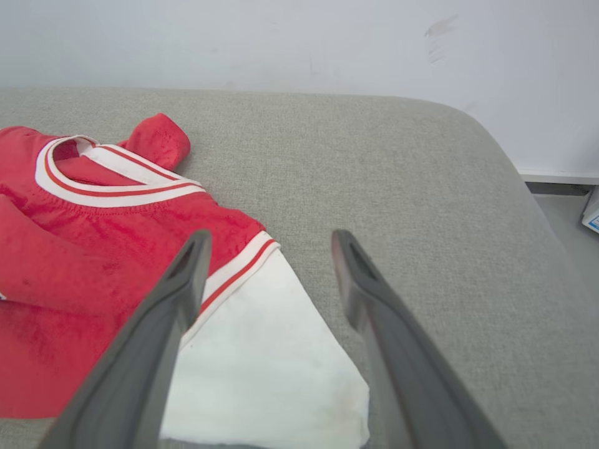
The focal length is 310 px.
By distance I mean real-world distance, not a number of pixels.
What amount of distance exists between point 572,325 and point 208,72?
22.98 inches

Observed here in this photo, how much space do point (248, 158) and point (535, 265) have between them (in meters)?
0.256

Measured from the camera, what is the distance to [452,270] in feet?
0.781

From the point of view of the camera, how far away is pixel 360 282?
86mm

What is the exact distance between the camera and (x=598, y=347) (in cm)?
21.8

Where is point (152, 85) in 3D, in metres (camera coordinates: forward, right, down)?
(0.543, -0.276, -0.264)

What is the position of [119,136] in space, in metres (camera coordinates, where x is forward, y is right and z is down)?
(0.290, -0.183, -0.090)

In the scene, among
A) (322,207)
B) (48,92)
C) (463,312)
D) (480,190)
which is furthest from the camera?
(48,92)

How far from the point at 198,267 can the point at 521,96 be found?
717 mm

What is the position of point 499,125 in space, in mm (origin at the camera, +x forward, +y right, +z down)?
(639, 400, -200)

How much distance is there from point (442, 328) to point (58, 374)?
234 millimetres

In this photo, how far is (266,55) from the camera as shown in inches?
20.22

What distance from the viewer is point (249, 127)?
31.9cm

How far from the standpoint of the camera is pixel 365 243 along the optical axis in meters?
0.243

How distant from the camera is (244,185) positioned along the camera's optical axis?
26.3cm

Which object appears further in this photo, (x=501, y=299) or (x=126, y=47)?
(x=126, y=47)

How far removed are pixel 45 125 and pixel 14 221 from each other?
19.6 centimetres

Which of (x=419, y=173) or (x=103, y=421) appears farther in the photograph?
(x=419, y=173)

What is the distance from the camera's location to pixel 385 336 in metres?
0.074

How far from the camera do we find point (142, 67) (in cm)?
51.8

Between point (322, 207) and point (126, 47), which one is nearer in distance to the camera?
point (322, 207)

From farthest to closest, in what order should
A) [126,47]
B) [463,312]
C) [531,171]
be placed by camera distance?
[531,171] > [126,47] > [463,312]

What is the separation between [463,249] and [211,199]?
0.201 meters
